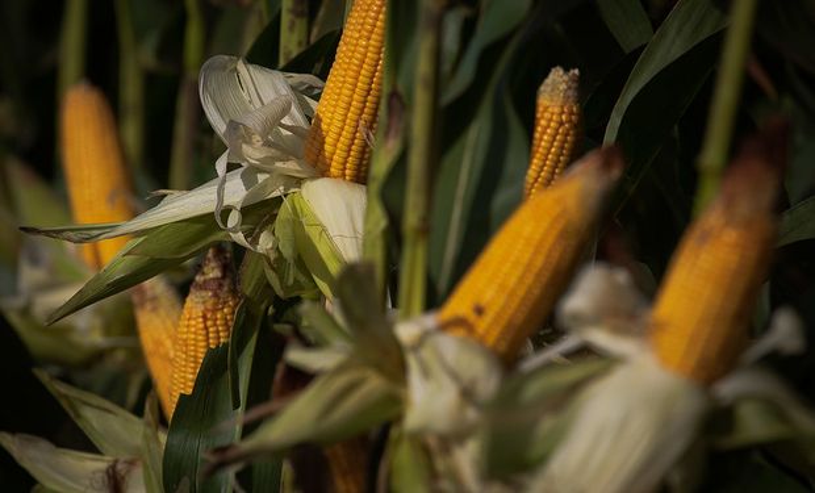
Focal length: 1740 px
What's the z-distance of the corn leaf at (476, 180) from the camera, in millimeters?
approx. 1037mm
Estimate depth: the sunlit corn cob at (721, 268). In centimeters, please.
approx. 90.4cm
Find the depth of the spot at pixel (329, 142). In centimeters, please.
approx. 118.4cm
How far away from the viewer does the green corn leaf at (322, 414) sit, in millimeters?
approx. 940mm
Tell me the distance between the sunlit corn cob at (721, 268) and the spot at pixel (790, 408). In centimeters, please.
approx. 8.1cm
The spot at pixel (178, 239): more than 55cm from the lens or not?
yes
